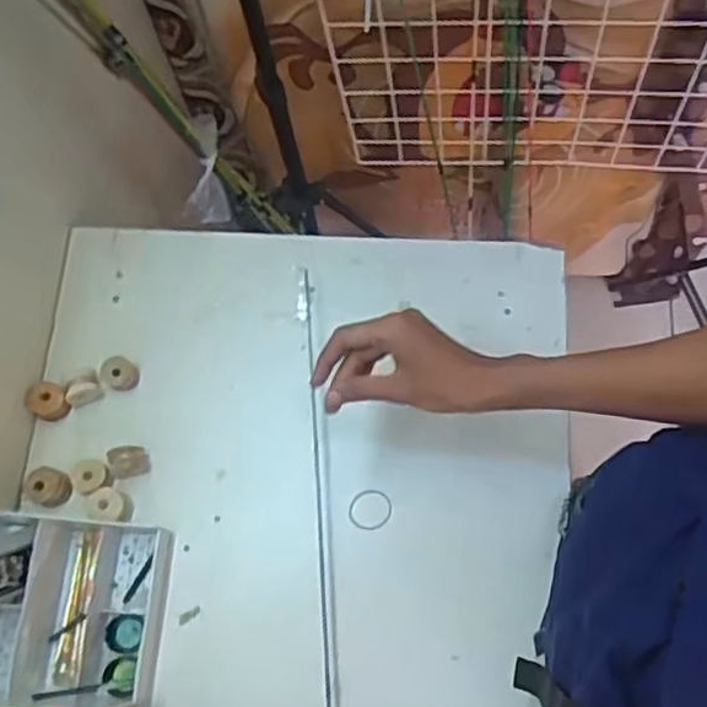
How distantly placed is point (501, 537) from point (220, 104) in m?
0.757

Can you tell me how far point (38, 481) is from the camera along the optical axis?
69.0 centimetres

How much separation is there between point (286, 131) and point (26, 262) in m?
0.364

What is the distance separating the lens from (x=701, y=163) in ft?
3.290

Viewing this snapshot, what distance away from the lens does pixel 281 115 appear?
3.063 feet

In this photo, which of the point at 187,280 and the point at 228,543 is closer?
the point at 228,543

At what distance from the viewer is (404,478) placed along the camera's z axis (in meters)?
0.687

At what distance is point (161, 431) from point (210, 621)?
0.176 metres

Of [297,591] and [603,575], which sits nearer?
[603,575]

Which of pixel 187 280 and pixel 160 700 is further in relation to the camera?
pixel 187 280

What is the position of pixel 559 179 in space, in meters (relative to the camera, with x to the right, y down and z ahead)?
(0.310, -0.261, 1.133)

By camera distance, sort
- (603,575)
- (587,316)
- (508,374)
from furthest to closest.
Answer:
(587,316), (508,374), (603,575)

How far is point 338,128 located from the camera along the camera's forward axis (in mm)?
1169

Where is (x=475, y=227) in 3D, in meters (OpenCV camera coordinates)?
(0.217, -0.222, 1.341)

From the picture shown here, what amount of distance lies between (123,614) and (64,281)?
325 millimetres

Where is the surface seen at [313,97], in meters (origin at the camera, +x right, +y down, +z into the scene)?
(-0.054, -0.364, 1.114)

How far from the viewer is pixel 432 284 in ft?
2.429

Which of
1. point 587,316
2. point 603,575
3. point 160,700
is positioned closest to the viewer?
point 603,575

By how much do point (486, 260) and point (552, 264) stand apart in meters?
0.065

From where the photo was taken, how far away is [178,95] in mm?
1086

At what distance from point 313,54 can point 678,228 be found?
0.672 metres

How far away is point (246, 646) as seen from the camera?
0.668m

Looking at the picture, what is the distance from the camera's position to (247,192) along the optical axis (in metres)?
0.871
